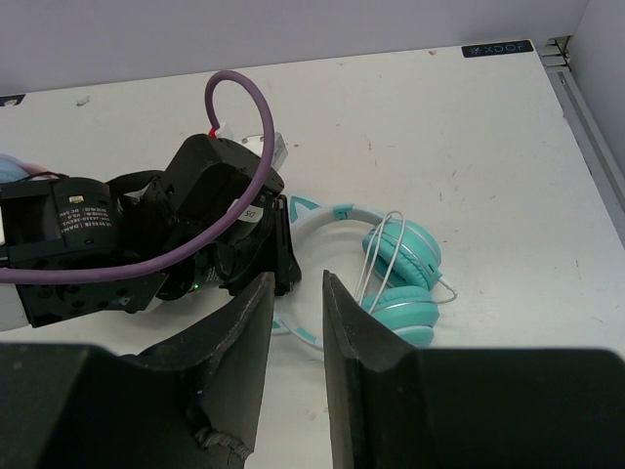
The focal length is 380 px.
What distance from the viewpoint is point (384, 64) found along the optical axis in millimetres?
661

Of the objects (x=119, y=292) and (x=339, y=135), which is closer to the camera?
(x=119, y=292)

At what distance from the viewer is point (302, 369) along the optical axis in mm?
409

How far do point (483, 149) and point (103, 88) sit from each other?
0.719 meters

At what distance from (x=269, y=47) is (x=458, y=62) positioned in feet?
1.086

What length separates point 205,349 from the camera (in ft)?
0.251

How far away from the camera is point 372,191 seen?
521mm

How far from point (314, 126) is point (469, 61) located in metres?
0.287

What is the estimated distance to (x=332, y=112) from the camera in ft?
2.021

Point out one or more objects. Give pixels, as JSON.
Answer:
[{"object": "thin whitish cable", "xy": [374, 257]}]

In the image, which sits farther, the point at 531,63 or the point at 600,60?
the point at 531,63

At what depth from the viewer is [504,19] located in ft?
2.049

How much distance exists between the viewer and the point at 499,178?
0.501 meters

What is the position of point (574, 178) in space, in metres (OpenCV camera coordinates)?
(0.334, -0.079, 0.483)

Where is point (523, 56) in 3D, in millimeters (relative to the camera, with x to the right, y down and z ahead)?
(346, -302, 620)

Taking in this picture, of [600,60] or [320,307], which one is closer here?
[320,307]

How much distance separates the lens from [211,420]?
0.065m

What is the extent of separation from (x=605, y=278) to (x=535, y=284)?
0.239 ft
